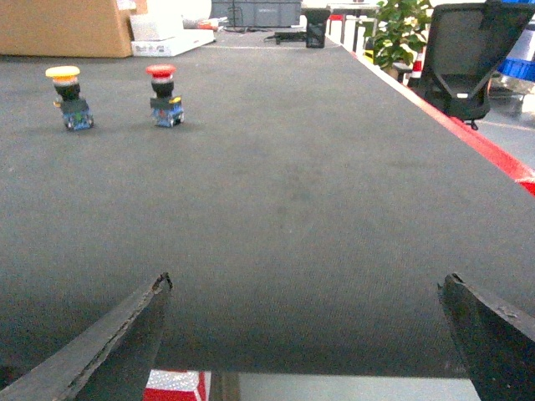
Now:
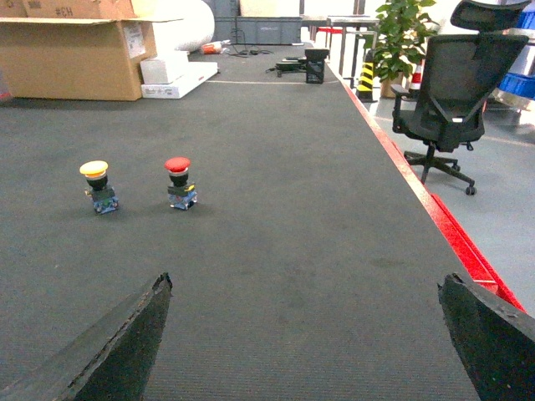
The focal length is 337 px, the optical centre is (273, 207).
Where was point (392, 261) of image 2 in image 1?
[412, 165]
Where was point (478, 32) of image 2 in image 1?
[485, 1]
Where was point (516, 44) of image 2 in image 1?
[525, 11]
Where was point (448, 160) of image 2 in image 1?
hidden
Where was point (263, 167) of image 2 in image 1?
[260, 100]
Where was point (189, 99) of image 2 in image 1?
[182, 57]
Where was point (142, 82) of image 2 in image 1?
[132, 38]
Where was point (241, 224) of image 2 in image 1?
[233, 137]
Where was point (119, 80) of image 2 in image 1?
[107, 34]
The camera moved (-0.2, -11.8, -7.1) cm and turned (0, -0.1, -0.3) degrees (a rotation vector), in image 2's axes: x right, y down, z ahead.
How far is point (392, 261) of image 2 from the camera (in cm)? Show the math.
Same point in image 1: (412, 165)
Lens distortion: small
Without the rotation = (412, 165) rotated by (0, 0.1, 0.3) degrees = (413, 166)
Disparity in y = 166 - 261 = -95 px
Pixels from centre = 166 - 207 = -41 px
Depth = (focal length * move down - pixels from centre * move ahead) / disparity = (337 * (-11.8) - (-41) * (-7.1)) / (-95) = (-3976.6 - 291.1) / (-95) = -4267.7 / (-95) = 44.9 cm
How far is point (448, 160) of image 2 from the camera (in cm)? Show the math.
Same point in image 1: hidden, so can't triangulate
Depth by eye: about 248.1 cm
